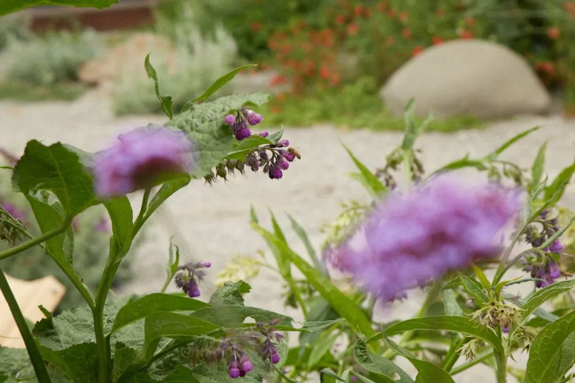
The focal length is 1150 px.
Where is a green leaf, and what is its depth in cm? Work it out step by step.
Pixel: (445, 325)
Endpoints: (368, 339), (494, 332)
Apparent size = √((494 − 368)² + (339 − 332)²) = 126 px
Actual size ≈ 11.3 cm
Distance = focal length × actual size / apparent size = 1150 × 11.3 / 126 = 103.1 cm
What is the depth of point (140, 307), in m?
0.984
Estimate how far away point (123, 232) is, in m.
1.003
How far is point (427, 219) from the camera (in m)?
0.849
